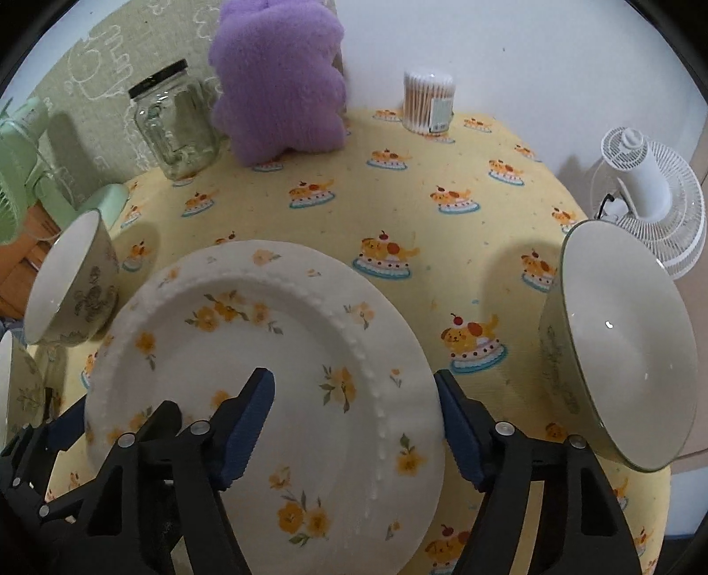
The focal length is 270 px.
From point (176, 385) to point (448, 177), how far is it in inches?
10.23

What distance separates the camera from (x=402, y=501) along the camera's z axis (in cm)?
8.1

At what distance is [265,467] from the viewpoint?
0.12m

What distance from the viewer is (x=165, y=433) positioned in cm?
10.3

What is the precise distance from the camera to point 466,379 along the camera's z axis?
13.3 cm

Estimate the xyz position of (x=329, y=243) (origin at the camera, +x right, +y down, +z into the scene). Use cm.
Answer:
(-1.5, -4.1, 18.3)

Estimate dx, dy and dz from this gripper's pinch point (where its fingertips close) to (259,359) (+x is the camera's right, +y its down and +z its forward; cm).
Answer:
(-5.1, -0.6, 1.0)

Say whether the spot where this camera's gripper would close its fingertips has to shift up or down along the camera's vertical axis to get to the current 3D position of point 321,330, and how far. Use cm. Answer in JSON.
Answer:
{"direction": "up", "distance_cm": 2.4}

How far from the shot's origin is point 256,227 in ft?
0.65

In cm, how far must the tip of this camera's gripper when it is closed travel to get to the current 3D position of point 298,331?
3.6

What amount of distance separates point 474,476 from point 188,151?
0.35m

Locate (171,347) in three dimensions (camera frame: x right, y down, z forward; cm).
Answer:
(-11.0, 2.7, 13.8)

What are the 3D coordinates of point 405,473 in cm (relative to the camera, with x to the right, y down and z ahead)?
(2.0, 6.4, 8.7)

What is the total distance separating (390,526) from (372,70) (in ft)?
1.37

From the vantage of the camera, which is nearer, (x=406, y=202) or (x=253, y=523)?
(x=253, y=523)

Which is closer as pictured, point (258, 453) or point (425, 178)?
point (258, 453)

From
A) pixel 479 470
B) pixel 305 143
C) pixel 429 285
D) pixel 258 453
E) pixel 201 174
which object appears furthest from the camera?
pixel 201 174

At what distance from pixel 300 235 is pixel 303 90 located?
136 mm

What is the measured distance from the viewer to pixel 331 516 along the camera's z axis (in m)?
0.09

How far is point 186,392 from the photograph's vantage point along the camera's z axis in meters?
0.13

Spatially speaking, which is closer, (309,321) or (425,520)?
(425,520)

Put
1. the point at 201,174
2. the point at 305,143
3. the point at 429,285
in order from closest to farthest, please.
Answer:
1. the point at 429,285
2. the point at 305,143
3. the point at 201,174

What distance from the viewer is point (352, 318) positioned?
0.12 metres

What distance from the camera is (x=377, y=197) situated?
0.20 metres

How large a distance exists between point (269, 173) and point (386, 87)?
0.670 feet

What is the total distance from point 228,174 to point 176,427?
0.24 m

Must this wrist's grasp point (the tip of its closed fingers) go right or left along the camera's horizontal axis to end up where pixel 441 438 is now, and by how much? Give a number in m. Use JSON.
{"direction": "right", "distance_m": 0.033}
